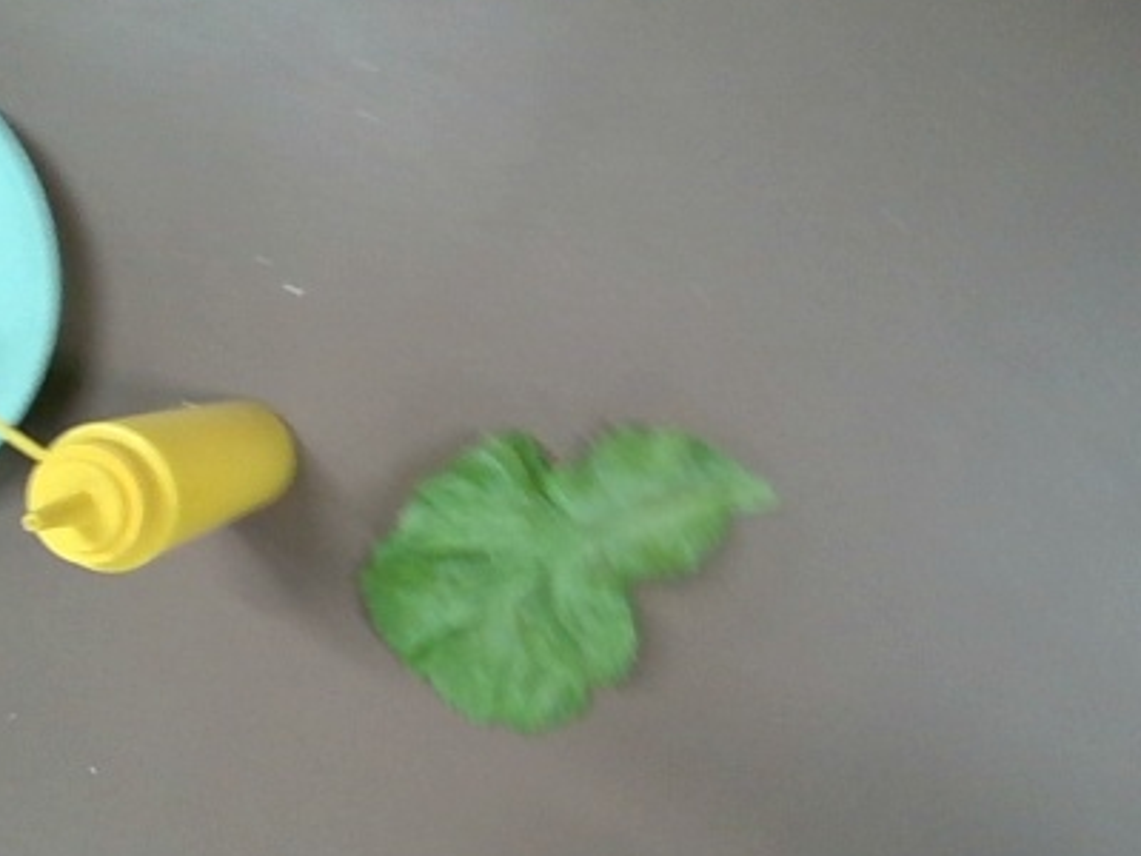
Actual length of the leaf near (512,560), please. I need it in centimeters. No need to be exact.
14 cm

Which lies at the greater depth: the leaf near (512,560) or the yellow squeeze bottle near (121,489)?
The leaf

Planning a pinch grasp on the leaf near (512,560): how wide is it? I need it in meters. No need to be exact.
0.10 m

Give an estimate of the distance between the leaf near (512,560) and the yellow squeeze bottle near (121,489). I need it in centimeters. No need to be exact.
18 cm

